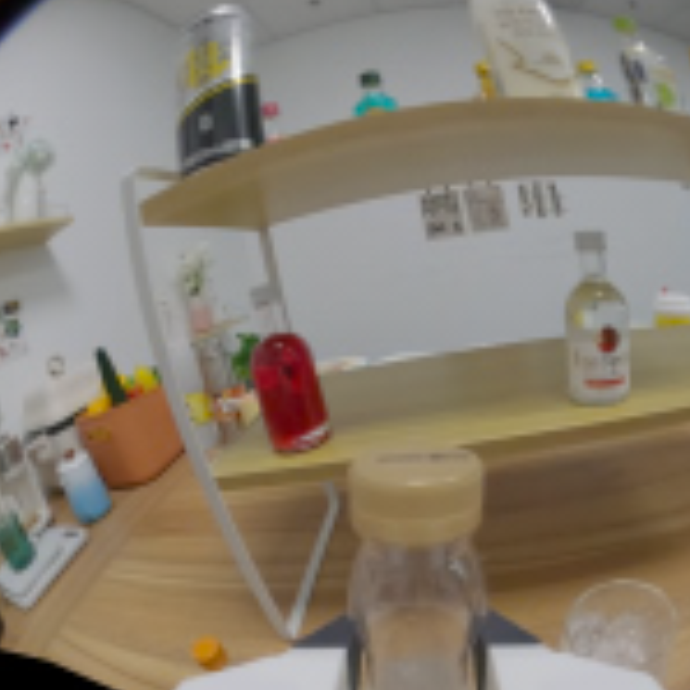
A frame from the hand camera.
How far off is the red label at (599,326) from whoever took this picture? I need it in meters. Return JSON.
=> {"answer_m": 0.183}
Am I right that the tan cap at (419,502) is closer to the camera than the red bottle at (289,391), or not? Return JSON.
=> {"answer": true}
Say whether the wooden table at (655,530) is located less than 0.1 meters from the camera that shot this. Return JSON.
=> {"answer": false}
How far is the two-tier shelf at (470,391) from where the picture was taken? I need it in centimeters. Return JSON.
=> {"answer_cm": 26.6}
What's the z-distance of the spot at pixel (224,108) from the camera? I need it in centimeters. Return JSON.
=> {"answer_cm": 19.6}
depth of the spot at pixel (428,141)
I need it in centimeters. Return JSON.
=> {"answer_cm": 19.6}
